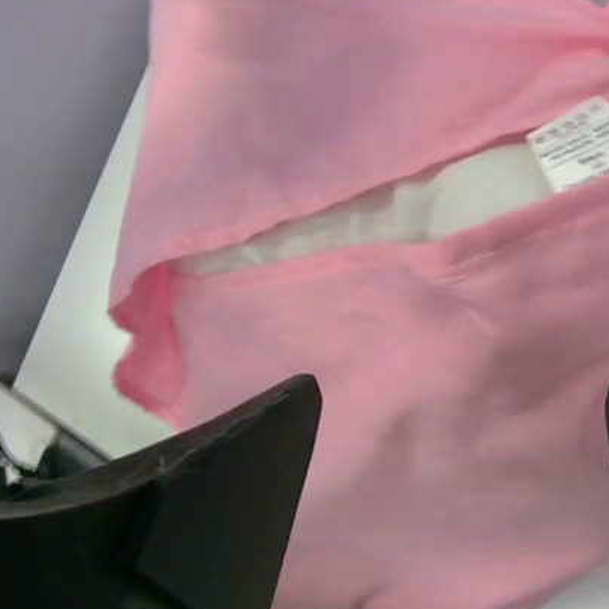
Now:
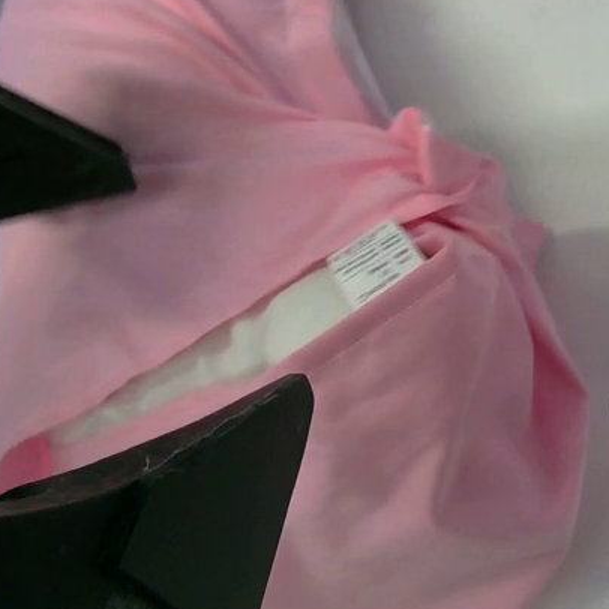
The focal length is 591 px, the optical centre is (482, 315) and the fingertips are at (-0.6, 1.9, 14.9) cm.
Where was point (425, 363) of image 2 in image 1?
out of view
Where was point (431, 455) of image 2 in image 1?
[604, 366]
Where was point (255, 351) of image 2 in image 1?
[417, 220]
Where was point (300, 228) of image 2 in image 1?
[485, 98]
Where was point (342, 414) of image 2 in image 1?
[528, 297]
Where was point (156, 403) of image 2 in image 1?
[299, 252]
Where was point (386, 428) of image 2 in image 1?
[565, 328]
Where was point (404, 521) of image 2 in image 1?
[551, 429]
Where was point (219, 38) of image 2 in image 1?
out of view
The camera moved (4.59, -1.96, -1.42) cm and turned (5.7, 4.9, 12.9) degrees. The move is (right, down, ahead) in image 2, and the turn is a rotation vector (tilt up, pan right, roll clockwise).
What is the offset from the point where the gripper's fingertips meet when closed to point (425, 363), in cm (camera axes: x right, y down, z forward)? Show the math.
In image 1: out of view, so can't triangulate
Depth by eye ≈ 20.3 cm
Right of the camera = (x − centre x) × depth ÷ focal length = (425 − 482) × 20.3 ÷ 591 = -2.0 cm
Down from the camera = (y − centre y) × depth ÷ focal length = (363 − 315) × 20.3 ÷ 591 = 1.6 cm
Offset = (right, down, depth) − fingertips = (-2.0, 1.6, 20.3) − (-0.6, 1.9, 14.9) = (-1.4, -0.3, 5.4) cm
Between the fingers? no
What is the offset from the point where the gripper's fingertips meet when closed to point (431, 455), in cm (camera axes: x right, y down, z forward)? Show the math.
In image 1: (604, 366)
Lens distortion: small
With the camera's turn undone = (604, 366) rotated by (-5.7, -4.9, -12.9) degrees = (568, 401)
Parallax in x = 568 − 431 = 137 px
Pixels from centre = 568 − 482 = 86 px
Depth = (focal length × move right − pixels from centre × move ahead) ÷ parallax = (591 × 4.59 − 86 × (-1.42)) ÷ 137 = (2712.69 − (-122.12)) ÷ 137 = 2834.81 ÷ 137 = 20.7 cm
Right of the camera = (x − centre x) × depth ÷ focal length = (431 − 482) × 20.7 ÷ 591 = -1.8 cm
Down from the camera = (y − centre y) × depth ÷ focal length = (455 − 315) × 20.7 ÷ 591 = 4.9 cm
Offset = (right, down, depth) − fingertips = (-1.8, 4.9, 20.7) − (-0.6, 1.9, 14.9) = (-1.2, 3.0, 5.8) cm
Between the fingers? no
